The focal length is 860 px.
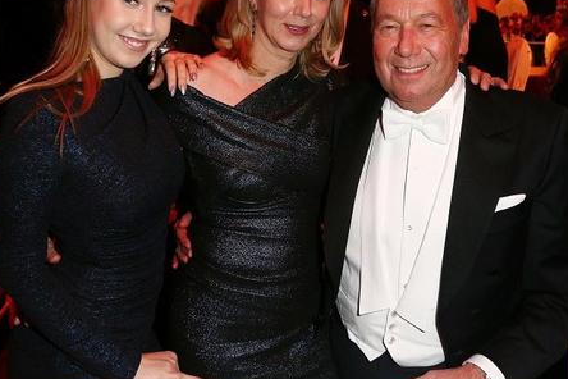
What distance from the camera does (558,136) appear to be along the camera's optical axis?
5.78ft

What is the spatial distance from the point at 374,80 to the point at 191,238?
25.0 inches

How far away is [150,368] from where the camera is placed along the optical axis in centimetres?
165

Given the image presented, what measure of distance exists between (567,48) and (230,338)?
1737 mm

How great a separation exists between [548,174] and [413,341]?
0.45m

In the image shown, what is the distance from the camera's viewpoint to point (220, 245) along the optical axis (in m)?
2.14

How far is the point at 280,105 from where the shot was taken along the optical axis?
7.15 ft

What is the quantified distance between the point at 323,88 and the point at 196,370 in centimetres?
80

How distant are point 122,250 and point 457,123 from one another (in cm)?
76

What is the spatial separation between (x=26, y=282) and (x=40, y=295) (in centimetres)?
4

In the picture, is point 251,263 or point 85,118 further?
point 251,263

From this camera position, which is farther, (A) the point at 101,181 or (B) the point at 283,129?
(B) the point at 283,129

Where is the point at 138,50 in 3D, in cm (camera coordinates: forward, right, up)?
(178, -30, 29)

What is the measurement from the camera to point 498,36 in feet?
14.6

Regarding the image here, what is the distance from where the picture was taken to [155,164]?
5.92 ft

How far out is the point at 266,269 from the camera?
83.8 inches

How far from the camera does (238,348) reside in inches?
85.5

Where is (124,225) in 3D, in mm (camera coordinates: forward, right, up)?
(1757, -327, -75)

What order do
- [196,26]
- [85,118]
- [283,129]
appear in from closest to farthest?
[85,118]
[283,129]
[196,26]

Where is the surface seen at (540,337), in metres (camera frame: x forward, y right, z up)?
(1.75, 0.52, -0.30)

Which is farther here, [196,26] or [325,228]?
[196,26]

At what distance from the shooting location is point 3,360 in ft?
11.7

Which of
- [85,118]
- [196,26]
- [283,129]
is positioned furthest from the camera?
[196,26]
